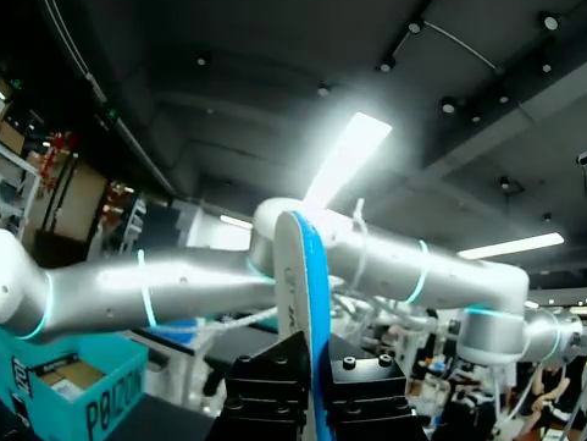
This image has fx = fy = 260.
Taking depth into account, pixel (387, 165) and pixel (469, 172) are 1.0 m apart.
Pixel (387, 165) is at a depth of 2.7 m.
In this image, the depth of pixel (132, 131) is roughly 3.0 m.
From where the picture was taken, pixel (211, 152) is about 3.6 m away.
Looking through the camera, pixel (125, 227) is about 3.3 m away.
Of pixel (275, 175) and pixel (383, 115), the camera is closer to pixel (383, 115).
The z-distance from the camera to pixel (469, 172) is 2.4 m.
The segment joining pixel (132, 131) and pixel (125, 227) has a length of 1.4 m.
